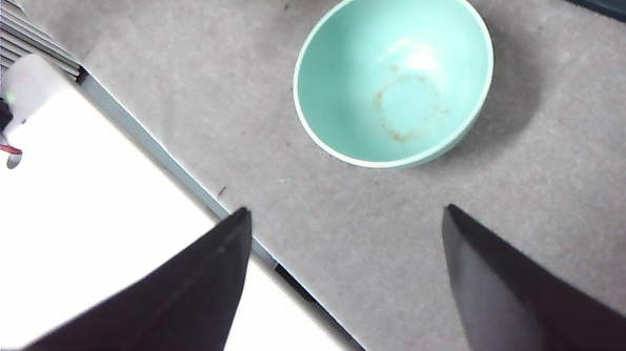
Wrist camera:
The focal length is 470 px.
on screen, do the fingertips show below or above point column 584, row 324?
Above
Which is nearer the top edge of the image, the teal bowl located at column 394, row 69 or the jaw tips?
The teal bowl located at column 394, row 69
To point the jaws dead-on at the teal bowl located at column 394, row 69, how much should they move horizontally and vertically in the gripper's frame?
Right: 34 millimetres, then down: 24 millimetres
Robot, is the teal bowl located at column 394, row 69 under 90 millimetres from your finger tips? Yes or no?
No
